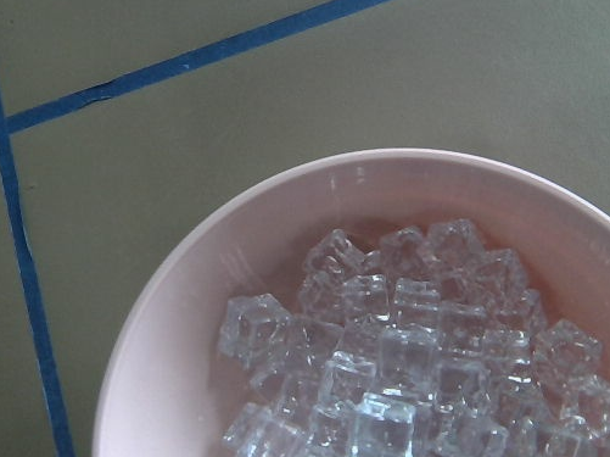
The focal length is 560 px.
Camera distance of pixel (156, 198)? 30.2 cm
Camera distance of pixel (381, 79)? 28.1 cm
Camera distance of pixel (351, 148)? 28.3 cm
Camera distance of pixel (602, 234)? 17.0 cm
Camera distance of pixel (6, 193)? 31.9 cm
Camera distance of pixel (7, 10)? 32.4 cm
